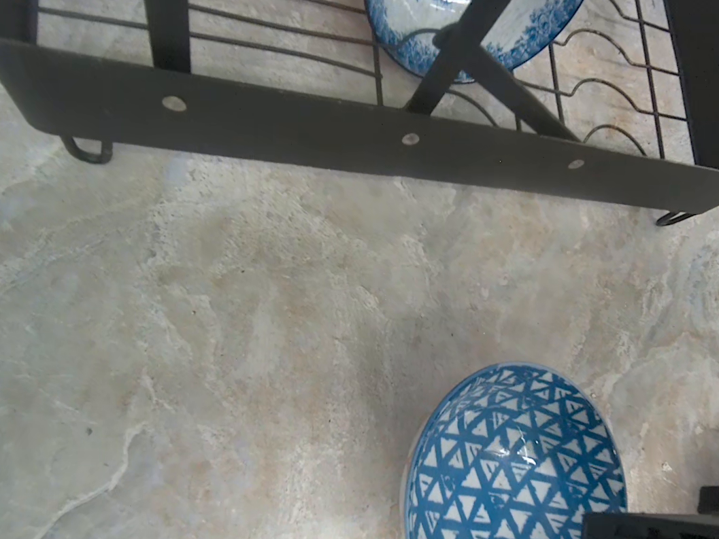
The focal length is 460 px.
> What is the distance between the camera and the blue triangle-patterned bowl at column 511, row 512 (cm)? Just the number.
22.5
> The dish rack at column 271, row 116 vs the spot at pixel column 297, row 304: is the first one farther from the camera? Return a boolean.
False
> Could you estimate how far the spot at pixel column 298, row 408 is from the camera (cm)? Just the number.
22.5
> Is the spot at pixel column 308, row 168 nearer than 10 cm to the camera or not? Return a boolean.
False
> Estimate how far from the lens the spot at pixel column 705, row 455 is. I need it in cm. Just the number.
28.7
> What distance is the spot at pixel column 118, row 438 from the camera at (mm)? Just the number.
203
